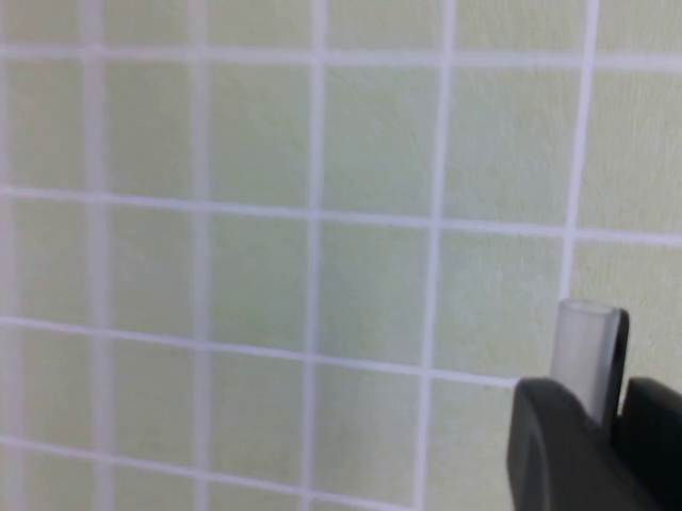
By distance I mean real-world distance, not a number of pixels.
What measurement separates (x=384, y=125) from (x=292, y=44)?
0.121ft

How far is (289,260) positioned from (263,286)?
1.3 centimetres

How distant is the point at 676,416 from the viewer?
9.5cm

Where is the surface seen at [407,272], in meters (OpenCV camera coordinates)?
(0.021, 0.001, 0.195)

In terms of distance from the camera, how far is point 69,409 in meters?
0.233

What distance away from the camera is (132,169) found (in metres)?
0.213

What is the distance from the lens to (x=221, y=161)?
0.205 meters

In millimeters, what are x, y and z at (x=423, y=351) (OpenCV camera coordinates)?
(26, 25, 198)

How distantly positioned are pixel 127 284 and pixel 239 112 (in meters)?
0.070

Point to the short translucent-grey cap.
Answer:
(587, 346)

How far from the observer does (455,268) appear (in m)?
0.192

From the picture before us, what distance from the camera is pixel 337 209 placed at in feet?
0.649

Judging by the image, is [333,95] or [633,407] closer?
[633,407]

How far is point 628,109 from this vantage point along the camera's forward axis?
17.4 centimetres

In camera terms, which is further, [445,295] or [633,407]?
[445,295]

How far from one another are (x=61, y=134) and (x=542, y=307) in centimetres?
16.4

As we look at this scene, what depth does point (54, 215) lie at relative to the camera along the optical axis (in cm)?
22.3
